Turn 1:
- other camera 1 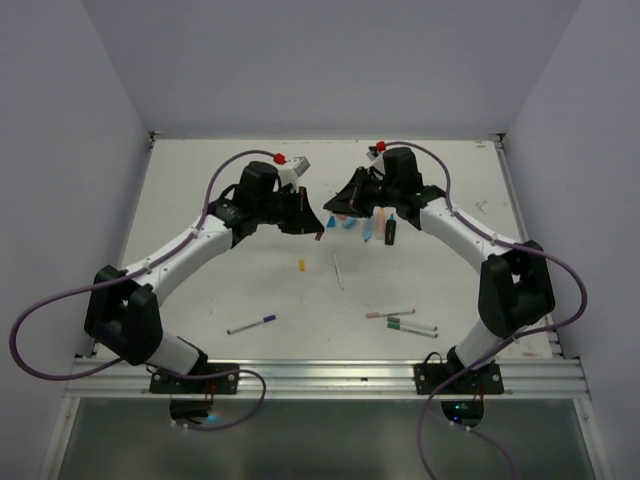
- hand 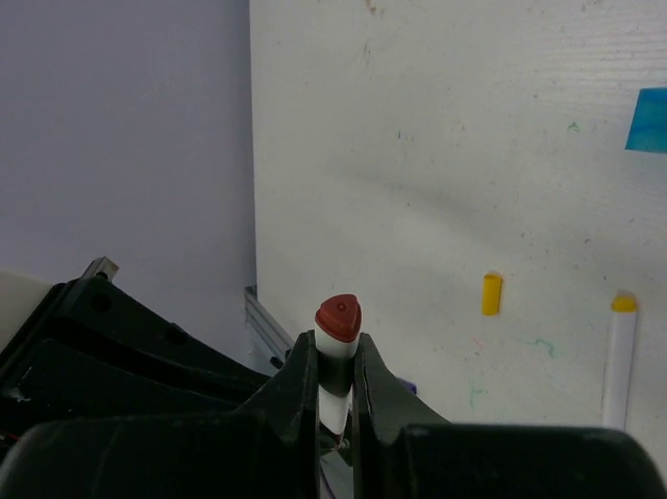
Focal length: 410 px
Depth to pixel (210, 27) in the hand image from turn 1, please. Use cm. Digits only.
60.2
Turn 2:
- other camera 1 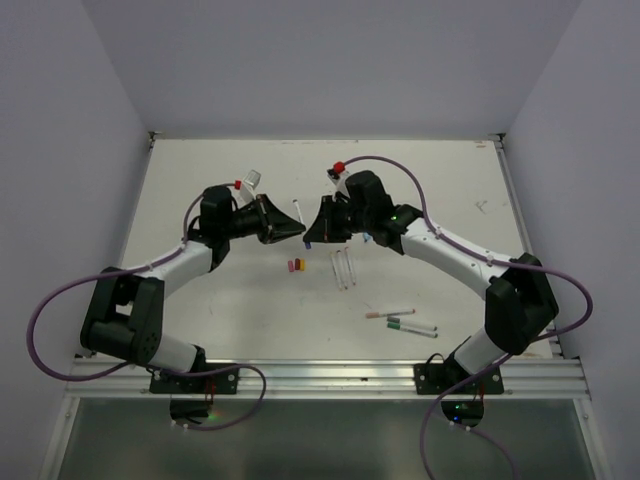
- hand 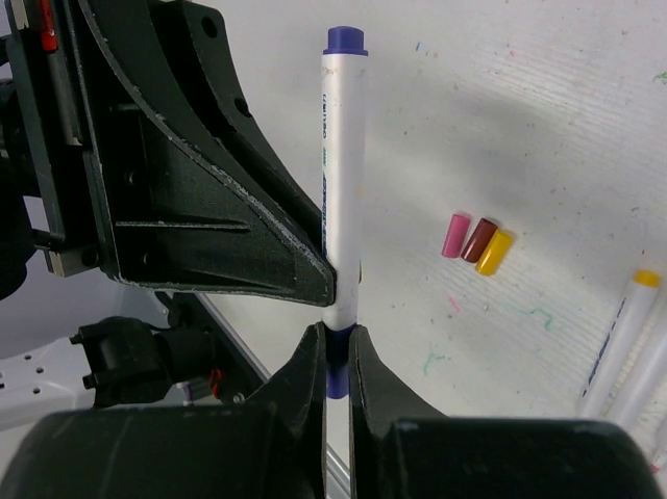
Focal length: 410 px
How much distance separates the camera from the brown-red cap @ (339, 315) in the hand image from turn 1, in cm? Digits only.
11.8
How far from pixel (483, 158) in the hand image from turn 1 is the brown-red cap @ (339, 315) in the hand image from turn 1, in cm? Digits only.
23.5
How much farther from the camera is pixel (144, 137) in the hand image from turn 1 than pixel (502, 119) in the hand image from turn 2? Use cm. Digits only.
34.0
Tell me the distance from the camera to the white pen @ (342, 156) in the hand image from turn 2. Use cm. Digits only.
11.7
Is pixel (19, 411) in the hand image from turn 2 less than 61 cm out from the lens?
Yes
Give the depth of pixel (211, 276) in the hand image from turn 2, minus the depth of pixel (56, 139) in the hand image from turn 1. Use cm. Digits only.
-40.6
